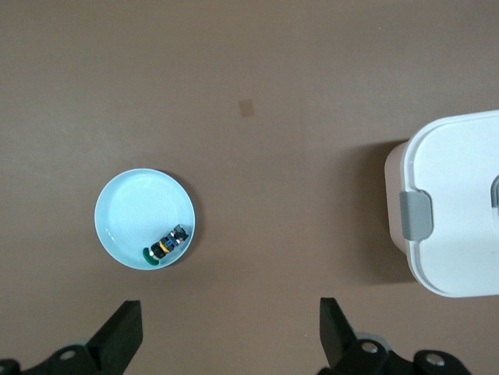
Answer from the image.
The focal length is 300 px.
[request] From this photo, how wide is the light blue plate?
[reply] Roughly 18.4 cm
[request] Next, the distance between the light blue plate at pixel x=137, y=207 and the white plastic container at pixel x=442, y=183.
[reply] Roughly 48.8 cm
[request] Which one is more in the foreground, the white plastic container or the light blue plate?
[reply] The white plastic container
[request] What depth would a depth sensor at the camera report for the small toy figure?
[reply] Roughly 53.0 cm
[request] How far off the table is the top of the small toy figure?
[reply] Roughly 3.6 cm
